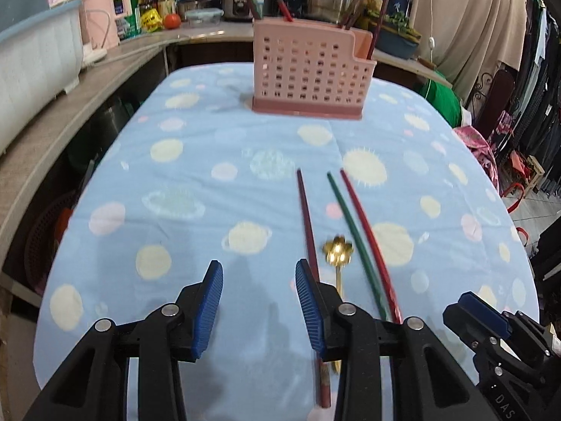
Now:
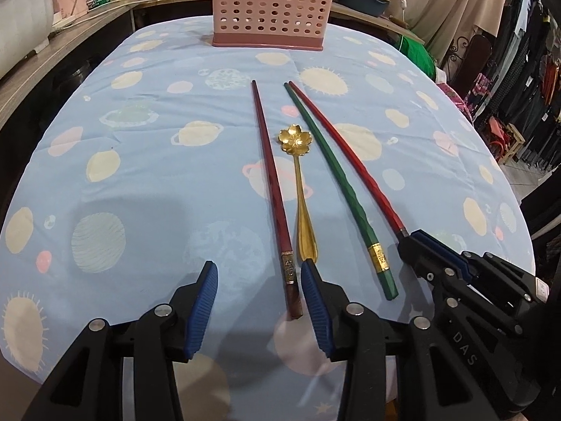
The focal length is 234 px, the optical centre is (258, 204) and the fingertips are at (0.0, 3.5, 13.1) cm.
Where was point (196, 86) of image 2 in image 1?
[241, 172]
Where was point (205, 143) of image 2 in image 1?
[255, 251]
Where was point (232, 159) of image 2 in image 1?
[281, 270]
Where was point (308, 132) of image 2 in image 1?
[351, 242]
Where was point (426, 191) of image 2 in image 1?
[446, 287]
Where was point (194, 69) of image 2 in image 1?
[237, 147]
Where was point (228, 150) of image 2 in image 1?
[277, 260]
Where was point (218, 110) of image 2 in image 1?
[265, 209]
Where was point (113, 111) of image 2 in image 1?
[156, 192]
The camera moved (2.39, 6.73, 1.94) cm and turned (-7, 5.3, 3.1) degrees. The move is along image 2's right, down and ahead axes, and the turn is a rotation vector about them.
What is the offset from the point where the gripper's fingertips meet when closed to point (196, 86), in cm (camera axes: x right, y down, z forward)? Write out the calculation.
In image 1: (241, 172)
Lens distortion: too large to triangulate
Estimated depth ≈ 23.3 cm
Right of the camera ≈ -6.9 cm
Down from the camera ≈ -13.2 cm
From the fingertips = (right, down, depth) − fingertips = (-6.9, -13.2, 23.3) − (0.0, 3.5, 13.1) = (-6.9, -16.7, 10.2) cm
Is that point where the fingertips would close? no
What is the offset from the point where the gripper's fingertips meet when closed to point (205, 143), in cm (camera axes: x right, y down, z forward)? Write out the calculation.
In image 1: (255, 251)
Lens distortion: small
With the camera's turn undone = (255, 251) rotated by (7, -5.3, -3.1) degrees = (235, 223)
Shift in y = 223 − 143 = 80 px
Pixels from centre = 223 − 204 = 19 px
Depth = (focal length × move down − pixels from centre × move ahead) / shift = (234 × 6.73 − 19 × 1.94) / 80 = (1574.82 − 36.86) / 80 = 1537.96 / 80 = 19.2 cm
Right of the camera ≈ -4.5 cm
Down from the camera ≈ -5.1 cm
From the fingertips = (right, down, depth) − fingertips = (-4.5, -5.1, 19.2) − (0.0, 3.5, 13.1) = (-4.5, -8.6, 6.1) cm
Is that point where the fingertips would close? no
